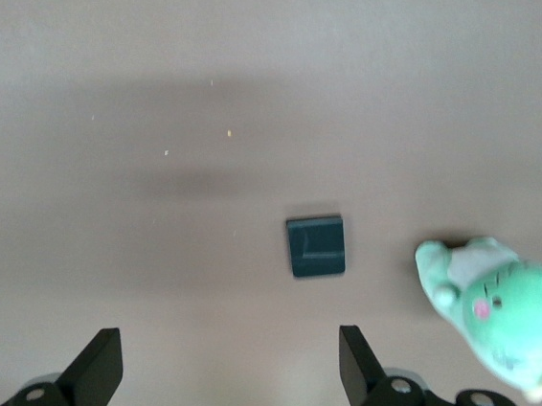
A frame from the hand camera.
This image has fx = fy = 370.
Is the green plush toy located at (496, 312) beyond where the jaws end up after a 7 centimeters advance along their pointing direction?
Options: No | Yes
Yes
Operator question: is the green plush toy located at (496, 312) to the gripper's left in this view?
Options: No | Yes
No
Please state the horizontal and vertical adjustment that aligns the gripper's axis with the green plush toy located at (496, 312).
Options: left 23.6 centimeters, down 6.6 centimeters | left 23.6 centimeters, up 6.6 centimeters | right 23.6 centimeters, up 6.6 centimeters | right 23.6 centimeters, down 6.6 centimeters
right 23.6 centimeters, down 6.6 centimeters
